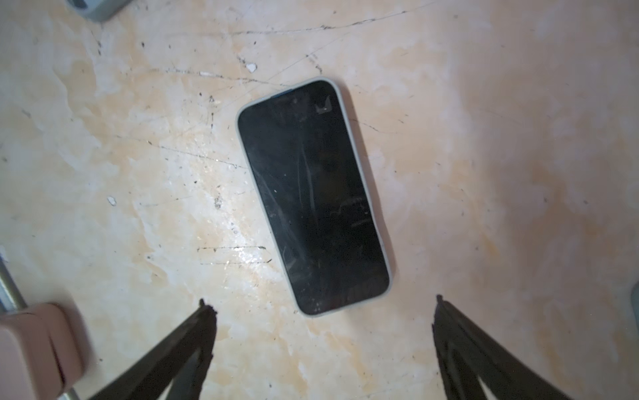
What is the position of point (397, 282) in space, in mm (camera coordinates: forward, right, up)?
(171, 56, -62)

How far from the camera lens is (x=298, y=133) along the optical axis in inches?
6.02

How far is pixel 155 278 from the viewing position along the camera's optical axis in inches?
6.93

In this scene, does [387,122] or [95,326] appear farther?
[95,326]

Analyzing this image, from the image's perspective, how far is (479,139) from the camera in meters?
0.16

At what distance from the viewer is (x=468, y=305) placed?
170 mm

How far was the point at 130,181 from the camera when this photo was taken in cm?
16.9

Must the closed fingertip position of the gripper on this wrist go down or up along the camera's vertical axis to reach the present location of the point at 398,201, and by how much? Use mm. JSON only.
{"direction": "up", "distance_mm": 46}

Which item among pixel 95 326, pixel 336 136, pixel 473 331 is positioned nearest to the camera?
pixel 473 331

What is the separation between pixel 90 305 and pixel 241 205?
0.484 feet

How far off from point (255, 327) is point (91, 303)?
0.440 feet

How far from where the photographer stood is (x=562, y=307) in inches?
6.59

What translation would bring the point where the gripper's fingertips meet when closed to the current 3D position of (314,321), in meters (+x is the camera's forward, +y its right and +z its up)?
(0.082, -0.007, -0.043)

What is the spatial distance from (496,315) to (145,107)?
29.9 centimetres

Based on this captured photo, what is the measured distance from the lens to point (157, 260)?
0.17m

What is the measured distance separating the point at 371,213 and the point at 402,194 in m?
0.03

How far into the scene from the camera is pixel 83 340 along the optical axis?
0.18 metres

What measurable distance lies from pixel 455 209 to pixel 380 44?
12.1 centimetres

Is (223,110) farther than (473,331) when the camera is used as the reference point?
Yes

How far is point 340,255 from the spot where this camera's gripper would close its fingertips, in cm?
6.8

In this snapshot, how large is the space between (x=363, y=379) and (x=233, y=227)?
0.15 meters

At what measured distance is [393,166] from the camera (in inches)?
6.39

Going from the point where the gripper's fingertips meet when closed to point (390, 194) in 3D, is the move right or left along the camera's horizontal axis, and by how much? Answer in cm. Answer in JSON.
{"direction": "right", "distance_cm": 5.1}

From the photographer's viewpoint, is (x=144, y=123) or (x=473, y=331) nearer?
(x=473, y=331)

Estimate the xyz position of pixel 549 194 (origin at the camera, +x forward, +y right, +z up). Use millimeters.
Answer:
(159, 161, 0)

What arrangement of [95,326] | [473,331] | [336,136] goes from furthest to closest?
[95,326] > [336,136] > [473,331]

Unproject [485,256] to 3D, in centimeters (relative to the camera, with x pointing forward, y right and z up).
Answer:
(16.5, 12.0, -4.2)
